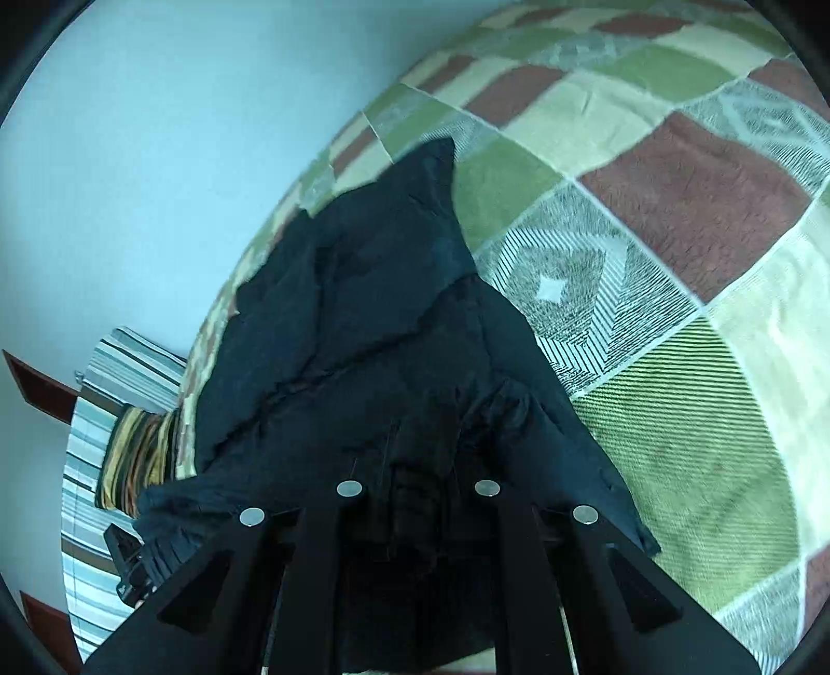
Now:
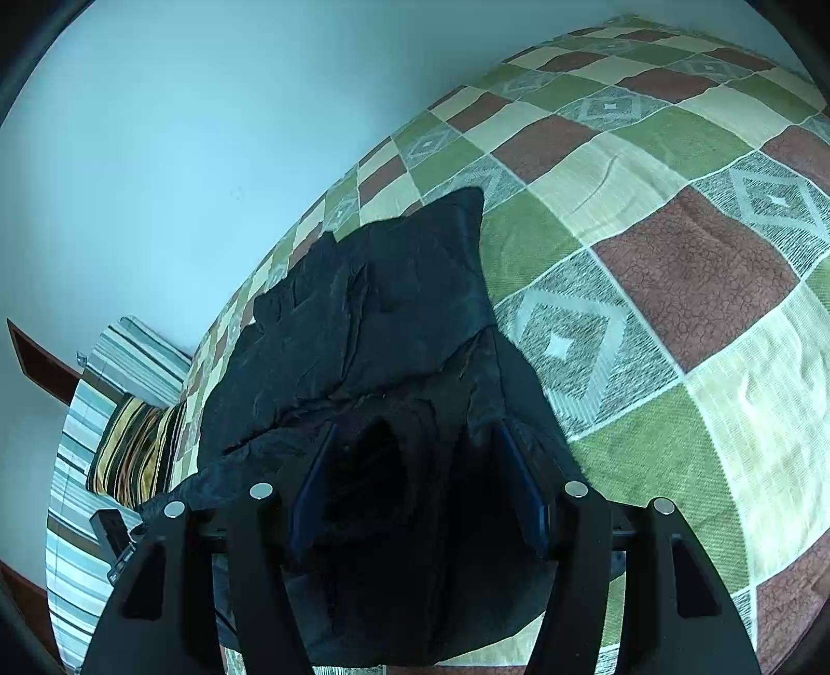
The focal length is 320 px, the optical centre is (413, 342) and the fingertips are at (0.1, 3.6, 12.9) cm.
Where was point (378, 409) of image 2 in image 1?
[353, 383]
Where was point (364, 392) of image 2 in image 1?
[338, 366]
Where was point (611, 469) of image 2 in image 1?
[629, 429]
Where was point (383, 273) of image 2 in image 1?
[354, 237]
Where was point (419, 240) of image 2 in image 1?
[388, 196]
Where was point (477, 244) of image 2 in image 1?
[449, 190]
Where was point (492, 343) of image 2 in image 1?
[472, 294]
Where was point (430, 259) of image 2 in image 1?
[401, 213]
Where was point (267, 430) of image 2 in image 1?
[252, 421]
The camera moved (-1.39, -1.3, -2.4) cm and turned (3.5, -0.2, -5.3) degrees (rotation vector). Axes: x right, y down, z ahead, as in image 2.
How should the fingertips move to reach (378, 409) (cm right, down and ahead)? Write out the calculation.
Match in image 1: (353, 383)
Lens distortion: small
With the camera's turn undone = (353, 383) rotated by (-3.5, 0.2, 5.3) degrees = (349, 397)
Parallax in x = 349 - 378 = -29 px
Pixels from centre = 349 - 413 = -64 px
Depth = (focal length * move right - pixels from centre * move ahead) / parallax = (320 * (-1.39) - (-64) * (-2.4)) / (-29) = (-444.8 - 153.6) / (-29) = -598.4 / (-29) = 20.6 cm
Right of the camera = (x - centre x) * depth / focal length = (378 - 413) * 20.6 / 320 = -2.3 cm
Down from the camera = (y - centre y) * depth / focal length = (409 - 342) * 20.6 / 320 = 4.3 cm
From the fingertips = (right, down, depth) - fingertips = (-2.3, 4.3, 20.6) - (0.1, 3.6, 12.9) = (-2.4, 0.7, 7.7) cm
Would the fingertips close on that exact spot? no
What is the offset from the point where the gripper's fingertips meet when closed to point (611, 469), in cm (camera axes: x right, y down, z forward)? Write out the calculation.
Match in image 1: (629, 429)
Lens distortion: too large to triangulate
Depth by eye: about 11.3 cm
Right of the camera: about 8.7 cm
Down from the camera: about 5.6 cm
From the fingertips = (right, down, depth) - fingertips = (8.7, 5.6, 11.3) - (0.1, 3.6, 12.9) = (8.6, 2.0, -1.6) cm
Would the fingertips close on that exact spot? no
